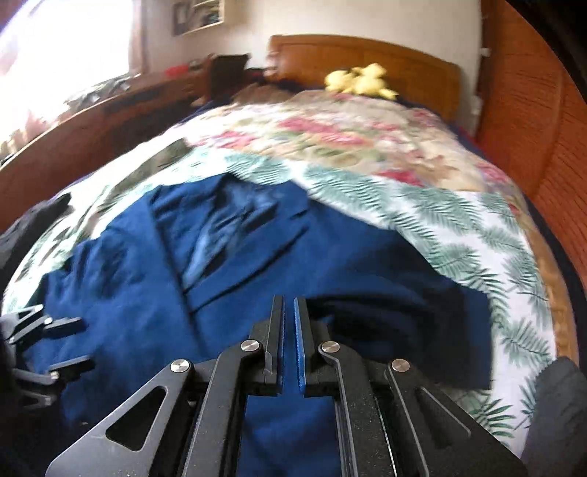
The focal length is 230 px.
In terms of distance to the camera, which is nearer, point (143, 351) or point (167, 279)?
point (143, 351)

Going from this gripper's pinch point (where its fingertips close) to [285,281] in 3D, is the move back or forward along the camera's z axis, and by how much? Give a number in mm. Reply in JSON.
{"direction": "forward", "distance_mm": 122}

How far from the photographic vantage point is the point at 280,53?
127.5 centimetres

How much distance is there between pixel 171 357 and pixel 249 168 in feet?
1.334

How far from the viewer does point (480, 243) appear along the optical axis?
0.936ft

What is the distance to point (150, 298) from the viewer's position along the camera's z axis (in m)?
0.225

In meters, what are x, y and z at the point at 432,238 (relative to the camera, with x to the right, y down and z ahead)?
(0.237, -0.008, 0.314)

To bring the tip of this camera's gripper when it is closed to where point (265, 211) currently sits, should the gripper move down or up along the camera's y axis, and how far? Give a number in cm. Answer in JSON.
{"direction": "up", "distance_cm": 8.6}

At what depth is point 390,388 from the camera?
5.5 cm

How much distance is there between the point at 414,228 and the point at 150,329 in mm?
403

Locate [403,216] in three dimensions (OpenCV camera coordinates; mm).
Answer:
(204, -47, 358)

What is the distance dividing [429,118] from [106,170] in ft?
5.259

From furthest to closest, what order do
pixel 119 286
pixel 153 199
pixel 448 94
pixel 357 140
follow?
pixel 448 94 → pixel 357 140 → pixel 153 199 → pixel 119 286

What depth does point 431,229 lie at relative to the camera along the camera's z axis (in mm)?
328

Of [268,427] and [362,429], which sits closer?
[362,429]

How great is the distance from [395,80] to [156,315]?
5.721 ft

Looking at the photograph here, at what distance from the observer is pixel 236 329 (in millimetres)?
208

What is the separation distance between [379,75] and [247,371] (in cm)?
161.9

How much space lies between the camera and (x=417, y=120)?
97.3 centimetres

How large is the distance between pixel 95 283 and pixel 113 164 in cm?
57.3

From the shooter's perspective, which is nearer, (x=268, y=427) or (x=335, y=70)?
(x=268, y=427)

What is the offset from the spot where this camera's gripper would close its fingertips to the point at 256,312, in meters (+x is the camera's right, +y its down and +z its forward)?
(-0.032, 0.034, 0.093)

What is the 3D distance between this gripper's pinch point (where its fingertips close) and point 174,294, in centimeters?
16.7

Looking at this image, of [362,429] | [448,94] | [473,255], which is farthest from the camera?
[448,94]

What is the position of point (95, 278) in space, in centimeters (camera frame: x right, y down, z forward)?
(-25.9, 4.7, 21.9)

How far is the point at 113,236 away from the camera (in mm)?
272

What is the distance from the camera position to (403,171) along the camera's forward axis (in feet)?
1.607
